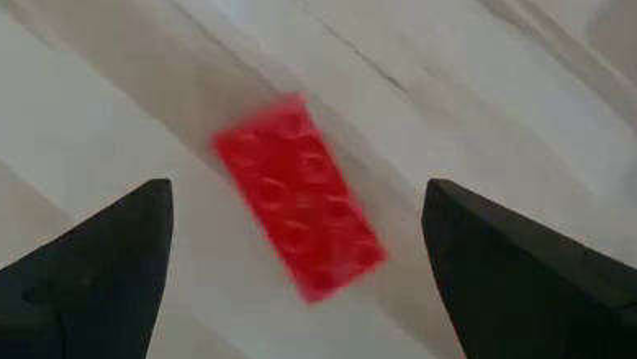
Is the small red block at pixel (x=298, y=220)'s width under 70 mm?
yes

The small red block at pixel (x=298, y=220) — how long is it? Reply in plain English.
63 mm.

